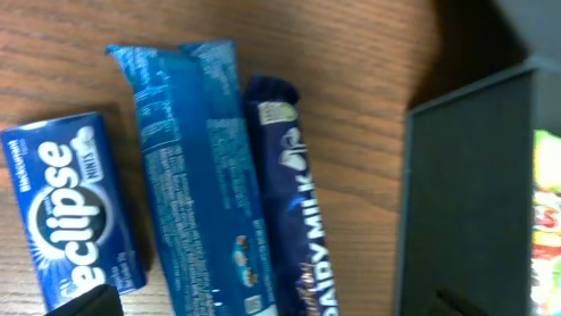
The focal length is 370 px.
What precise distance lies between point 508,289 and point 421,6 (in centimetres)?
17.7

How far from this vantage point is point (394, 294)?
0.690ft

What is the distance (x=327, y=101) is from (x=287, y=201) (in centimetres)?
7.0

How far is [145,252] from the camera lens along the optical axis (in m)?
0.172

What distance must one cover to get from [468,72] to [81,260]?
24.8cm

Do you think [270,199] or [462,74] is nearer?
[270,199]

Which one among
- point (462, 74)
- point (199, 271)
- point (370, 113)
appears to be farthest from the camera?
point (462, 74)

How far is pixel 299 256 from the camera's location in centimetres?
16.9

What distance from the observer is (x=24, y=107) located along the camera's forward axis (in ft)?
0.540

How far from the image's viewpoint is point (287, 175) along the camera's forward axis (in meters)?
0.172

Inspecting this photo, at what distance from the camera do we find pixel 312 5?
0.217 metres

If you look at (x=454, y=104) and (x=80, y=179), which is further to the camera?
(x=454, y=104)

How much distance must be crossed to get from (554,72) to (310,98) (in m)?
0.111

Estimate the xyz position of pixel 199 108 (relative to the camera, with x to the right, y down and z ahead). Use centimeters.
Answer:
(-3.3, -2.0, 15.1)

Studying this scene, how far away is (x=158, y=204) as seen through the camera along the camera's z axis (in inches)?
5.90

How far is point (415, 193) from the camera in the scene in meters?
0.212

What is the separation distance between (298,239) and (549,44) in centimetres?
13.5

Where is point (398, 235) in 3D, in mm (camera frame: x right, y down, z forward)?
(69, 46, 216)

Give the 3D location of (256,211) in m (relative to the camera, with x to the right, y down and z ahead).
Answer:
(-0.011, 0.023, 0.158)

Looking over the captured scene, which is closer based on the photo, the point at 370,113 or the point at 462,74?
the point at 370,113

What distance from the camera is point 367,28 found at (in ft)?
0.745

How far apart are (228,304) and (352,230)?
0.091 m

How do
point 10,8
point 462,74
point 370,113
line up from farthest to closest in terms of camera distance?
point 462,74
point 370,113
point 10,8
